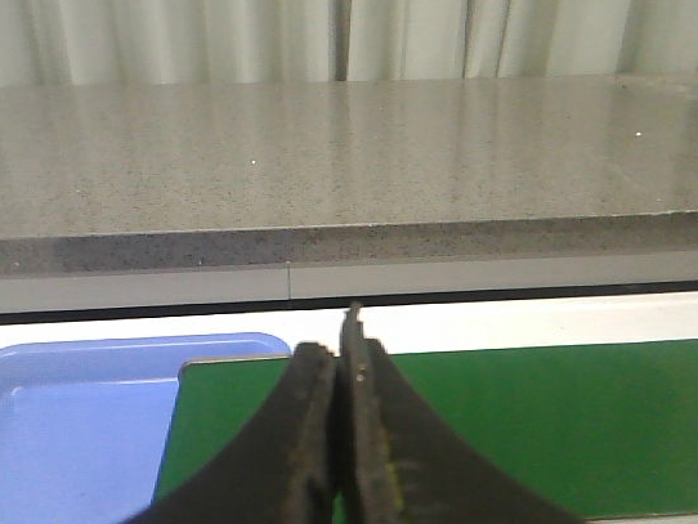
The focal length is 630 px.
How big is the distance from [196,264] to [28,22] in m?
0.773

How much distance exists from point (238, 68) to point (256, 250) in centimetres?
66.9

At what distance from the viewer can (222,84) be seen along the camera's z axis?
1177 mm

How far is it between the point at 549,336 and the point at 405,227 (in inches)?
6.68

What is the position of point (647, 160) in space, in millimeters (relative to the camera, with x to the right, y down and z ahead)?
(350, -120, 750)

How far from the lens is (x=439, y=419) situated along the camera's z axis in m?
0.088

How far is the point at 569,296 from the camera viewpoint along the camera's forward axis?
2.205 ft

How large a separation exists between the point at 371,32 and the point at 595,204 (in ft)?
2.280

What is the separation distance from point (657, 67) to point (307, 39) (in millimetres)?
707

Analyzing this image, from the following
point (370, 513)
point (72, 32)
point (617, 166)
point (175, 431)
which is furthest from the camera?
point (72, 32)

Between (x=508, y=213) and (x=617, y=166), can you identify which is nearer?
(x=508, y=213)

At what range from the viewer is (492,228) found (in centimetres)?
62.5

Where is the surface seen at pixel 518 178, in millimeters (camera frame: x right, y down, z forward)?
(191, -95, 716)

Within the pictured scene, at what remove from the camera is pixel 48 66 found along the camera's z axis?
3.744 ft

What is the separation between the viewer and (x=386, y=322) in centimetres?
63.1

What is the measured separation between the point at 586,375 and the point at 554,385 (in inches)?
1.06

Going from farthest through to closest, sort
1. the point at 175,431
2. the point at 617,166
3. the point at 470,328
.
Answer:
the point at 617,166, the point at 470,328, the point at 175,431

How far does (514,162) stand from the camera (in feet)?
2.506

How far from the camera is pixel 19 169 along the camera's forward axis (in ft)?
2.434

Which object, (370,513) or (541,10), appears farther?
(541,10)

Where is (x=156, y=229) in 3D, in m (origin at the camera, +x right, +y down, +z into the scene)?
(-0.183, -0.031, 0.598)

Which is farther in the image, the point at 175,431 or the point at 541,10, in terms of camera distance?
the point at 541,10

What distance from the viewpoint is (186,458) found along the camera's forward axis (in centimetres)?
38.0
